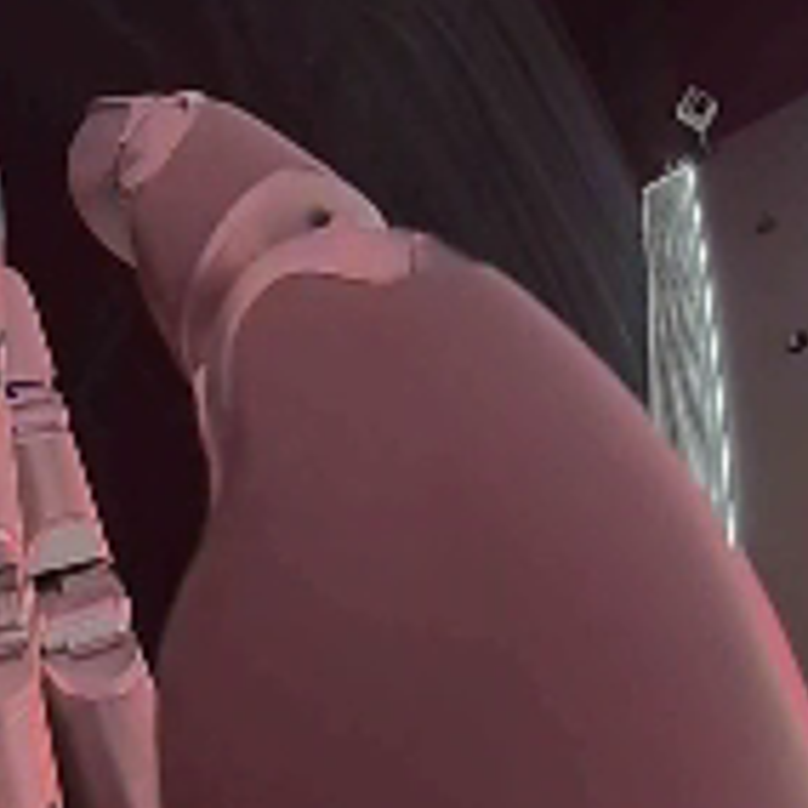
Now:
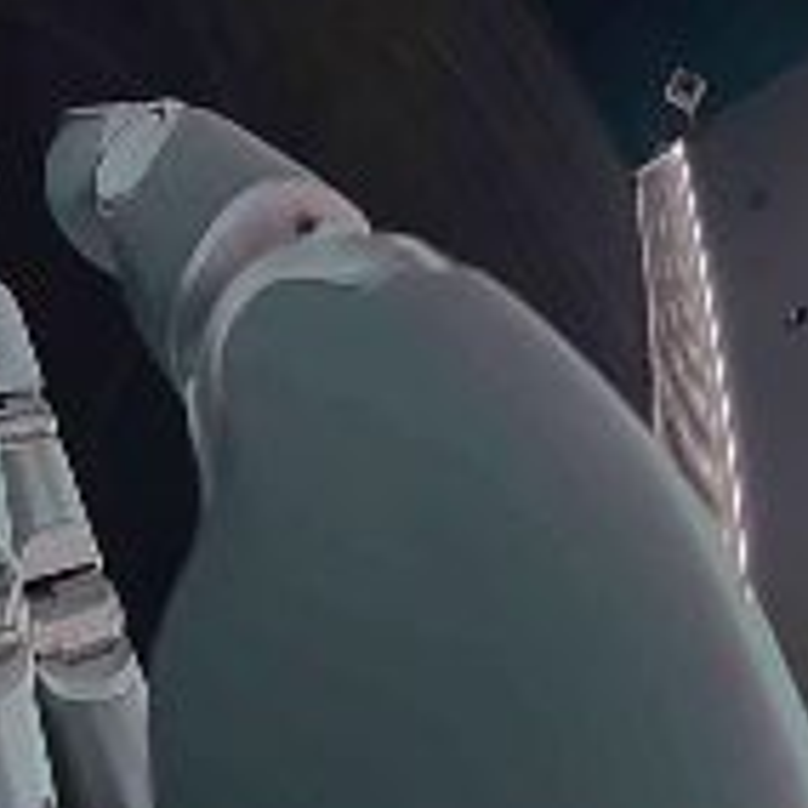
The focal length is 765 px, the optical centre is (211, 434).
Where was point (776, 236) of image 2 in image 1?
[781, 260]
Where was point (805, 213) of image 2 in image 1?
out of view
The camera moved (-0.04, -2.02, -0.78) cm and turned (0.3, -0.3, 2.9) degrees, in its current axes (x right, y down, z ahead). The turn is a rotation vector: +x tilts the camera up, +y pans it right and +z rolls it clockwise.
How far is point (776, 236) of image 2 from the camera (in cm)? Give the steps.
Same point in image 1: (781, 260)
Lens distortion: too large to triangulate
Depth by eye: about 223.7 cm
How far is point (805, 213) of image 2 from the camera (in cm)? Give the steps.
Same point in image 1: out of view, so can't triangulate
Depth by eye: about 217.3 cm
